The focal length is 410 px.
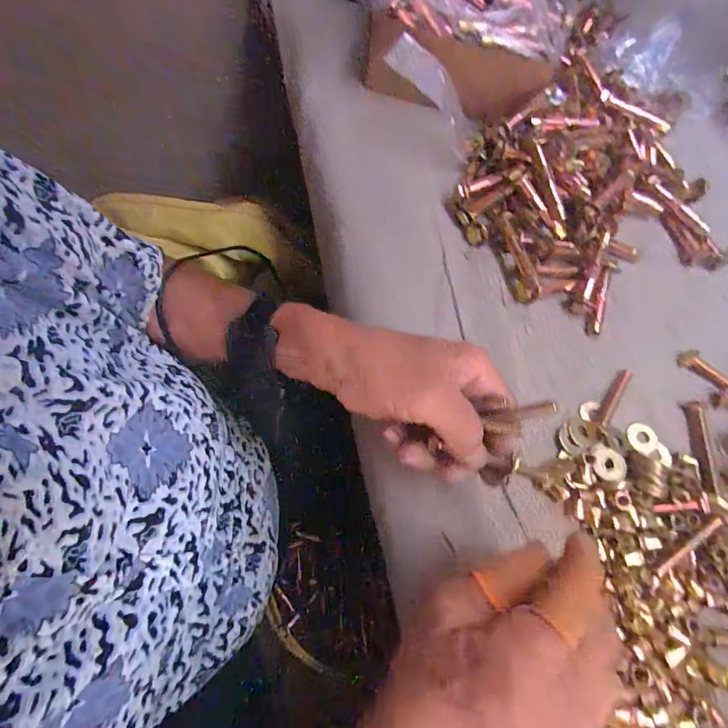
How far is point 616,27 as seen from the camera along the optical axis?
1.341 feet

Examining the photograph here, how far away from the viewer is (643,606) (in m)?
0.236

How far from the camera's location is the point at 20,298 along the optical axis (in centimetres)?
18.1

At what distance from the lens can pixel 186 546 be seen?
9.62 inches

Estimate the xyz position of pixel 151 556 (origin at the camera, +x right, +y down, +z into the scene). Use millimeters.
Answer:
(-117, 106, 226)

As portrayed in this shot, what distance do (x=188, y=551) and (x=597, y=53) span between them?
0.508 m

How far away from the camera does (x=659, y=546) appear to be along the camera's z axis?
0.246m

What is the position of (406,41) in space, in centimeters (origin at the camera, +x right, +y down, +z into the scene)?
(3.2, -23.8, 30.3)

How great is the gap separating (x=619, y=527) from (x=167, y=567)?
0.874 feet

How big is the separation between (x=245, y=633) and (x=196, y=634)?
3.5cm

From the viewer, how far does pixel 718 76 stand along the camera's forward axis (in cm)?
38.3

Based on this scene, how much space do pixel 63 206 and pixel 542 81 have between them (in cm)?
35.3

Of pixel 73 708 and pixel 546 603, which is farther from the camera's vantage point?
pixel 73 708

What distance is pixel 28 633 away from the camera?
159 mm

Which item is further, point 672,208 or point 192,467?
point 672,208

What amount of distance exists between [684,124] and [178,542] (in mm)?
551

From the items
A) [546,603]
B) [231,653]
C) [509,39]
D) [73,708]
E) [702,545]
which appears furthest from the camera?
[509,39]

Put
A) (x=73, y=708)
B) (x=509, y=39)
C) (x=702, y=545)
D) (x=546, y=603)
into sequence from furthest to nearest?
(x=509, y=39) > (x=702, y=545) > (x=73, y=708) > (x=546, y=603)

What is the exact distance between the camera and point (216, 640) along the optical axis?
11.03 inches

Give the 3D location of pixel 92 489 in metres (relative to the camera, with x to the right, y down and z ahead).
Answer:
(-0.127, 0.059, 0.192)

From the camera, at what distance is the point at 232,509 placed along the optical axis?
0.302 metres

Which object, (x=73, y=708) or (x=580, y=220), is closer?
(x=73, y=708)

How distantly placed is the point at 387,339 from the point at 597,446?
0.161 metres
